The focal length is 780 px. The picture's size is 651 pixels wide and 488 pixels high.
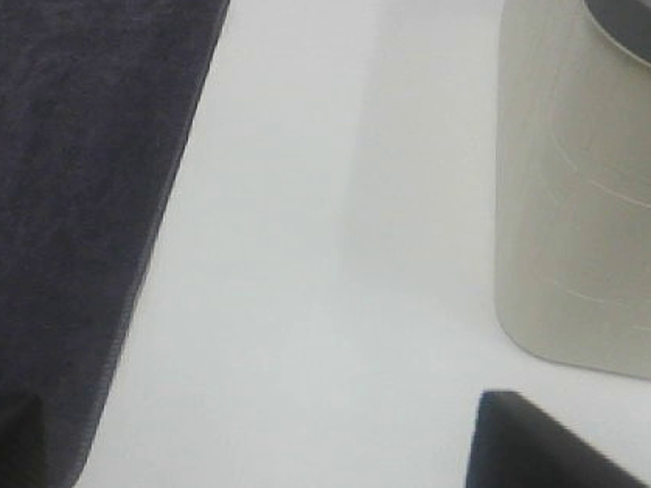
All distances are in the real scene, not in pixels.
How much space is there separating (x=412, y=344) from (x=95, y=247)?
0.181m

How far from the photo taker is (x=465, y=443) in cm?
37.6

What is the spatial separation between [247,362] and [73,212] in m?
0.141

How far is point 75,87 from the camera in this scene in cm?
50.3

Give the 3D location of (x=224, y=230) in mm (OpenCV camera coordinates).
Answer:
(-58, -8, 442)

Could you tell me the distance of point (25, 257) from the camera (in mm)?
417

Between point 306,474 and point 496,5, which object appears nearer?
point 306,474

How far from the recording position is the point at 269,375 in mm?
388

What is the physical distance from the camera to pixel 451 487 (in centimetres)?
36.2

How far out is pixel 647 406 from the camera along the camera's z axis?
39.7 cm

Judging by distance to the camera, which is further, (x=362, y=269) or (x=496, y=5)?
(x=496, y=5)

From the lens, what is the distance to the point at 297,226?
0.449 meters

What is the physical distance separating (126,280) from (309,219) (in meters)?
0.111

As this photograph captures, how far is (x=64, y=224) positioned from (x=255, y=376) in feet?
0.477

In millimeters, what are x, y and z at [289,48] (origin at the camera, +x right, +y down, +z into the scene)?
(-25, -137, 547)

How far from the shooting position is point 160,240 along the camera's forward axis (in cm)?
43.3

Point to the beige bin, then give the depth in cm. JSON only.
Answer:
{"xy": [628, 195], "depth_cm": 31.2}
